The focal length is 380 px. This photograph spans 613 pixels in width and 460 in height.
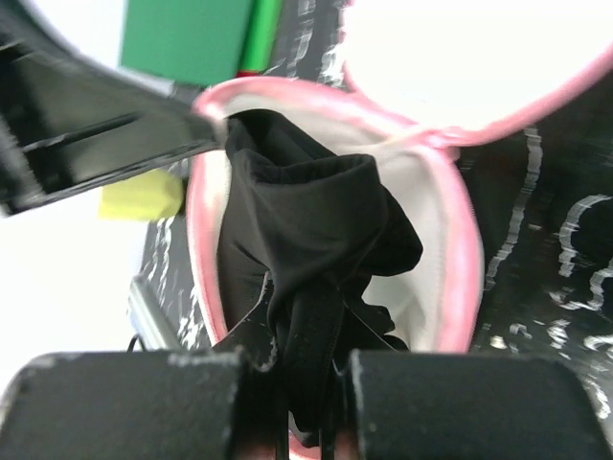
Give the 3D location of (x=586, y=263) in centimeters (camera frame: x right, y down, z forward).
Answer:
(12.8, 1.3, 17.1)

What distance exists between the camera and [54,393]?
3.2cm

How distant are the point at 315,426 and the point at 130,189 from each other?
48.1 cm

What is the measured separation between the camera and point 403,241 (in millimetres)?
133

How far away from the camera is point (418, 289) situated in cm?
19.2

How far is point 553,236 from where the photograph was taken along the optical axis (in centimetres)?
18.2

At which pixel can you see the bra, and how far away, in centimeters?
(306, 230), 10.1 centimeters

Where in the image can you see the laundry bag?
(460, 278)

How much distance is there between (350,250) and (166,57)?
19.51 inches

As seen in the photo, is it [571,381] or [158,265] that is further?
[158,265]

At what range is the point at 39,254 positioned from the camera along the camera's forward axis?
2.046 feet

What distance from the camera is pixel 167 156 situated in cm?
17.3

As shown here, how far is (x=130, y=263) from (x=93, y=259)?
0.218ft

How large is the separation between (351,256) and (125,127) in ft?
0.41

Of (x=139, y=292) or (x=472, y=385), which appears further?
(x=139, y=292)

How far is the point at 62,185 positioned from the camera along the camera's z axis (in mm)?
167

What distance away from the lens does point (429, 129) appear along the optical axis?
0.19 meters

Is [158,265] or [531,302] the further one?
[158,265]

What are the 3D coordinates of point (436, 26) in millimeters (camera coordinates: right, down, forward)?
(79, -131, 234)
